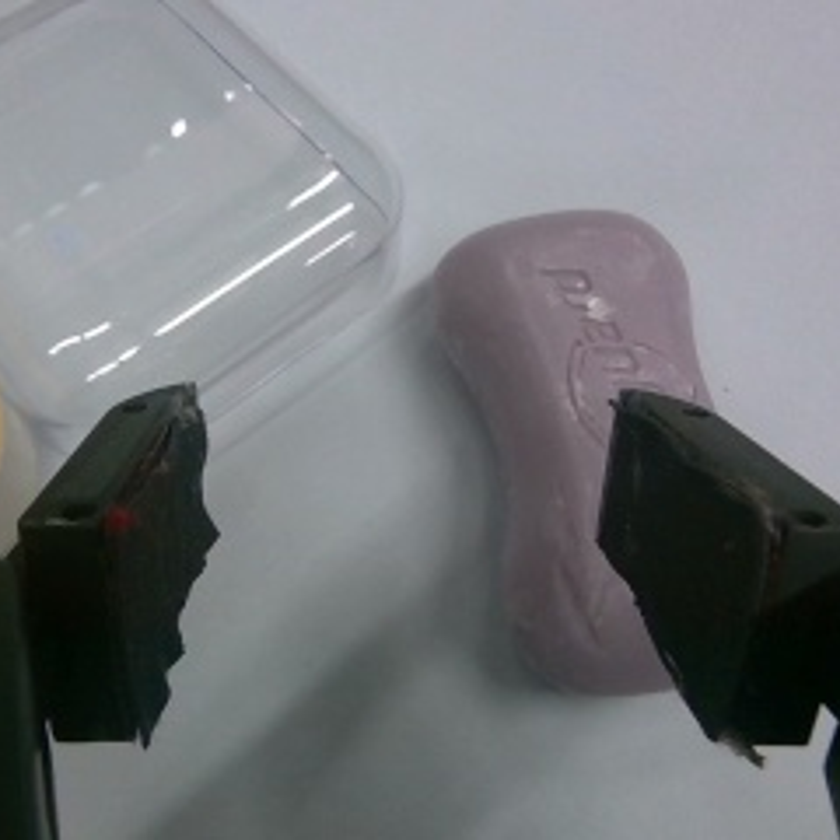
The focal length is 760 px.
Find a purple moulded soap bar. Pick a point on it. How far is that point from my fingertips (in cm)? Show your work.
Where the fingertips would meet: at (401, 470), depth ≈ 11.4 cm
Purple moulded soap bar: at (561, 288), depth ≈ 14.1 cm
Forward = object depth - fingertip depth = 14.1 - 11.4 = 2.7 cm
Right of the fingertips ≈ 3.2 cm
Down from the fingertips ≈ -3.2 cm
Straight-line distance = sqrt(forward^2 + right^2 + down^2) = sqrt(2.7^2 + 3.2^2 + (-3.2)^2) = 5.3 cm
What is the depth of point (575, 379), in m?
0.133
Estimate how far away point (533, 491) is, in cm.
13.2
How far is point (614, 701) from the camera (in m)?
0.142
